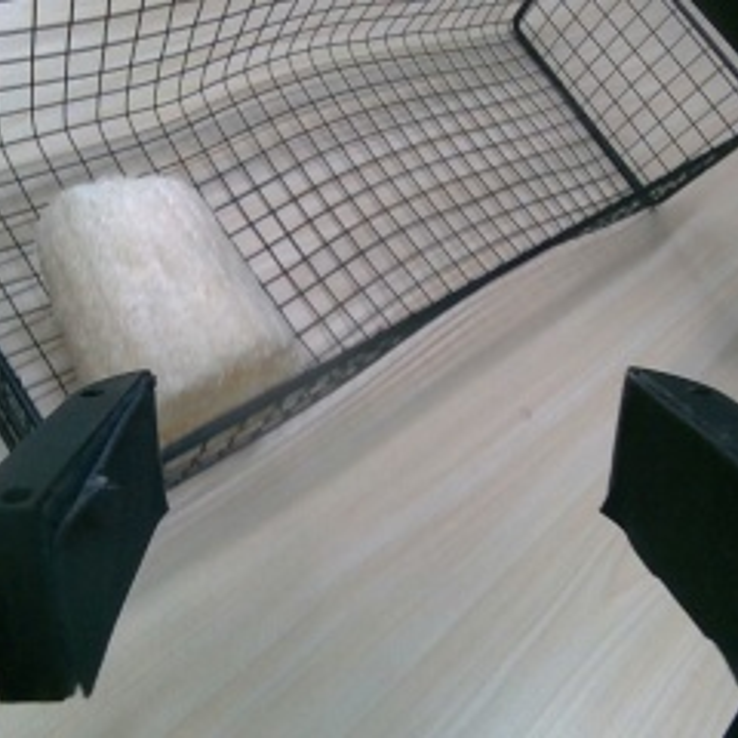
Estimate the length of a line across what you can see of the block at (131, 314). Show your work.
Actual size ≈ 5.7 cm
Edge pixels: (71, 356), (231, 246)
Size in the image = √((231 − 71)² + (356 − 246)²) = 194 px
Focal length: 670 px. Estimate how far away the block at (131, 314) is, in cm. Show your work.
Distance = focal length × actual size ÷ size in the image = 670 × 5.7 ÷ 194 = 19.7 cm
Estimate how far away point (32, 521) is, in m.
0.06
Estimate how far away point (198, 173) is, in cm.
28.1
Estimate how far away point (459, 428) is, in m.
0.28
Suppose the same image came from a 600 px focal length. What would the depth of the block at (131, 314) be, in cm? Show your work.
Distance = focal length × actual size ÷ size in the image = 600 × 5.7 ÷ 194 = 17.6 cm
